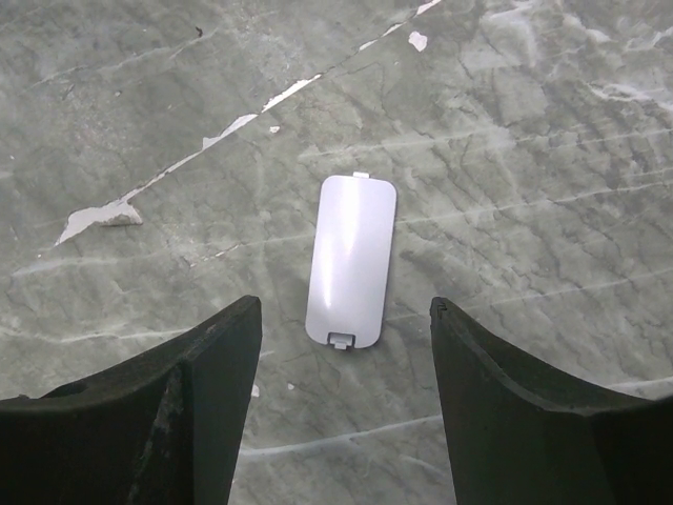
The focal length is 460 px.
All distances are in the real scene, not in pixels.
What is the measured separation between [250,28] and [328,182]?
6.2cm

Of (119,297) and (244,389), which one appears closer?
(244,389)

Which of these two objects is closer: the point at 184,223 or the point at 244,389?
the point at 244,389

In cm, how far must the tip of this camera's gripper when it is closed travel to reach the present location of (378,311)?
1.9

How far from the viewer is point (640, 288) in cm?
16.5

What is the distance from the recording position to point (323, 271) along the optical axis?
0.544 feet

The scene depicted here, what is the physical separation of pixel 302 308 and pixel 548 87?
12.2 centimetres

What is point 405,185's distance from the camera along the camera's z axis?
0.547 feet

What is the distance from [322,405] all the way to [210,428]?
78mm

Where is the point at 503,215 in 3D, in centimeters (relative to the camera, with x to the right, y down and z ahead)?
(6.2, -1.4, 16.6)

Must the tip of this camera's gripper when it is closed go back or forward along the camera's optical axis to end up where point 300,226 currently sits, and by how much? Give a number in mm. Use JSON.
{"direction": "forward", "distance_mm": 20}

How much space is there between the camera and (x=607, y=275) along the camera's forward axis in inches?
6.51

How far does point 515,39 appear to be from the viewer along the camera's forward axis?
16.1 cm

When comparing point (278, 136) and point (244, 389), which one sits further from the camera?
point (278, 136)

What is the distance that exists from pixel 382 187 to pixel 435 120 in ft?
0.104

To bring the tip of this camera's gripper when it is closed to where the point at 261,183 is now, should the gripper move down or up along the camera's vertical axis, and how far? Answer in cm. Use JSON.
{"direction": "up", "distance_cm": 4.3}

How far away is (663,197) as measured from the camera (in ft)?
0.533

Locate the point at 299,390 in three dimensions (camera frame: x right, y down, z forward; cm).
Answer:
(-1.4, 5.2, 17.4)

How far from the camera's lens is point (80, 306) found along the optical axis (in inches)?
6.91

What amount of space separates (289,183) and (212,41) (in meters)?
0.058

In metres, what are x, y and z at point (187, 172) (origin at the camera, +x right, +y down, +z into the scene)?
(-0.054, -0.030, 0.170)

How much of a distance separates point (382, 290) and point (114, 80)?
0.124 m

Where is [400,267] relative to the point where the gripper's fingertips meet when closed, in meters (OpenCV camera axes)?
(0.022, -0.012, 0.020)

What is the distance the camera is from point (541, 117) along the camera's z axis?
0.163m

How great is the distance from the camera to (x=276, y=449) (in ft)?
0.577
